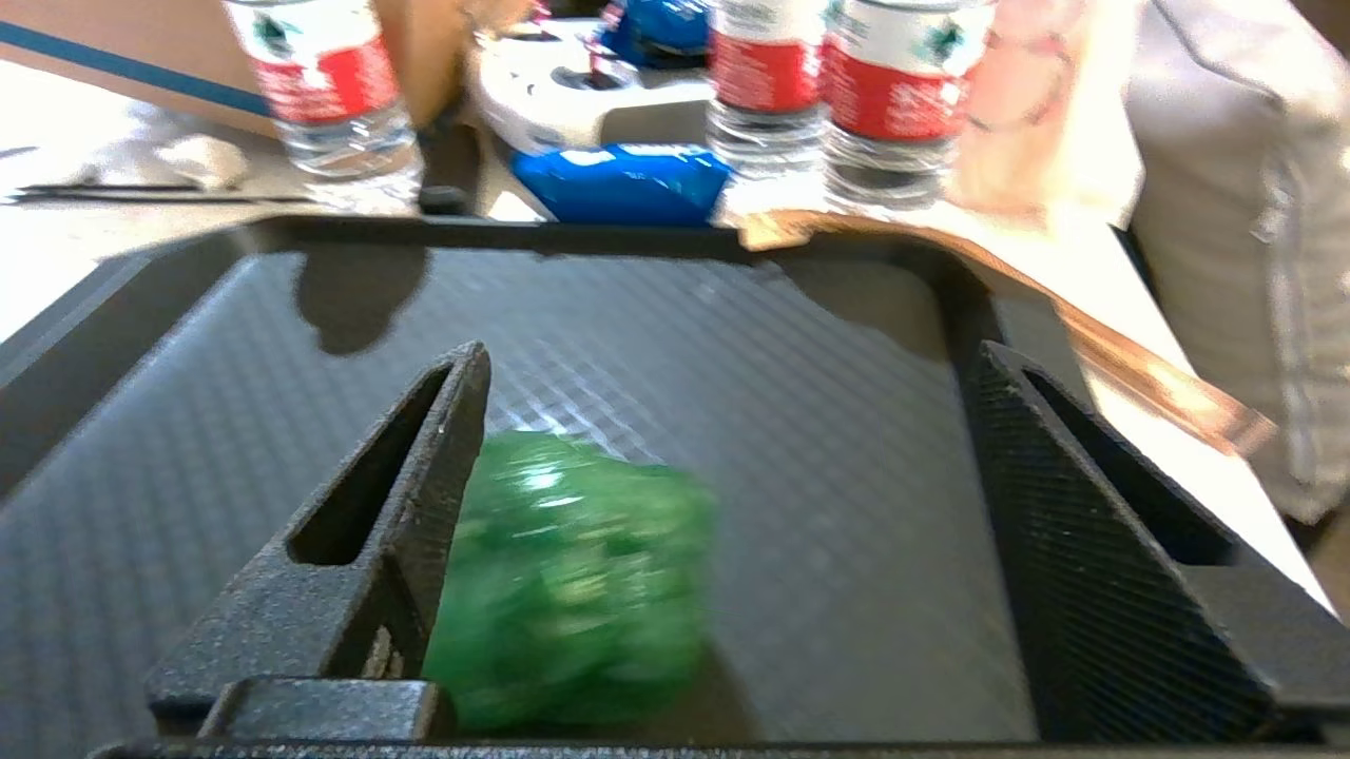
- the blue packet @ [630, 186] len: 10 cm
- the blue packet @ [630, 186] measured width: 4 cm
- straight-line distance the black tray @ [827, 375] to the blue packet @ [630, 186]: 14 cm
- camera-nearest of the blue packet @ [630, 186] and the black tray: The black tray
- viewer distance to the box: 40 cm
